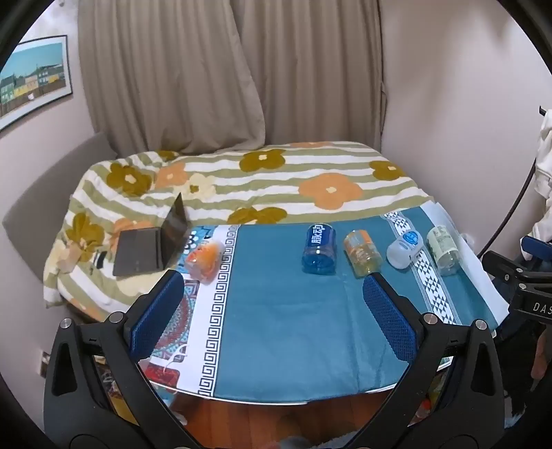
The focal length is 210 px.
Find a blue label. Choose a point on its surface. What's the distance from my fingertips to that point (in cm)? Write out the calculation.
Where the fingertips would meet: pixel (274, 267), depth ≈ 13.1 cm
Blue label: pixel (319, 232), depth ≈ 41.0 cm
Ahead = object depth − fingertip depth = 41.0 − 13.1 = 27.9 cm
Right of the fingertips ≈ 8.8 cm
Down from the fingertips ≈ 0.7 cm
Total distance = √(ahead² + right² + down²) = √(27.9² + 8.8² + 0.7²) = 29.3 cm
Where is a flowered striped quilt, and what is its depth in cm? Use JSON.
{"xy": [313, 181], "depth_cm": 100.0}
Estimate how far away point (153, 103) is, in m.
1.17
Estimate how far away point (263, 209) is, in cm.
87.9
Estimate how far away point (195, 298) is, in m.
0.37
